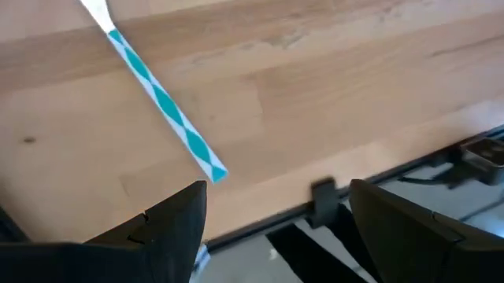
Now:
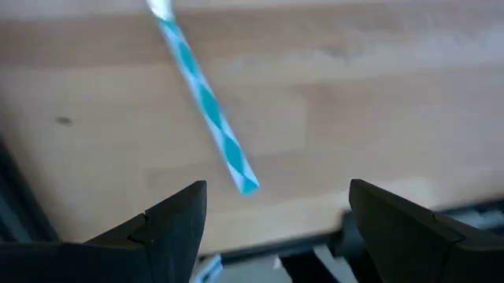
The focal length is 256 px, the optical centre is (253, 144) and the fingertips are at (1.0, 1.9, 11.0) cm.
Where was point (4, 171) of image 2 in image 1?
out of view
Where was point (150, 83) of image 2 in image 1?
[106, 92]
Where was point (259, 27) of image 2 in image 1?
[200, 27]
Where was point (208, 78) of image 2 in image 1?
[160, 80]
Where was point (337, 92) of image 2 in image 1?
[284, 77]
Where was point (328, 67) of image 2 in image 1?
[271, 56]
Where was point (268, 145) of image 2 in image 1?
[230, 134]
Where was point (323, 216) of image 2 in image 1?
[294, 191]
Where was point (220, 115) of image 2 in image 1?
[180, 113]
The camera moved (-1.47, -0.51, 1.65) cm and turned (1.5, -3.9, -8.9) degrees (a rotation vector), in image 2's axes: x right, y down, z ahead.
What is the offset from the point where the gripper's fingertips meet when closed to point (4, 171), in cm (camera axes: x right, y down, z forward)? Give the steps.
Same point in image 1: out of view, so can't triangulate
Depth ≈ 15.0 cm
Right of the camera ≈ -14.8 cm
Down from the camera ≈ 1.6 cm
Offset = (right, down, depth) - fingertips = (-14.8, 1.6, 15.0) - (1.0, 1.9, 11.0) = (-15.8, -0.3, 4.0) cm
Would the fingertips close on that exact spot? no
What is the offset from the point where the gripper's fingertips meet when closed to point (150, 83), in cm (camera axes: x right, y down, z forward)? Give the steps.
Same point in image 1: (106, 92)
Lens distortion: small, but there's too little parallax to triangulate reliably
Depth ≈ 15.1 cm
Right of the camera = (x - centre x) · depth / focal length = (150 - 253) · 15.1 / 256 = -6.1 cm
Down from the camera = (y - centre y) · depth / focal length = (83 - 144) · 15.1 / 256 = -3.6 cm
Offset = (right, down, depth) - fingertips = (-6.1, -3.6, 15.1) - (1.0, 1.9, 11.0) = (-7.1, -5.5, 4.1) cm
Would the fingertips close on that exact spot? no
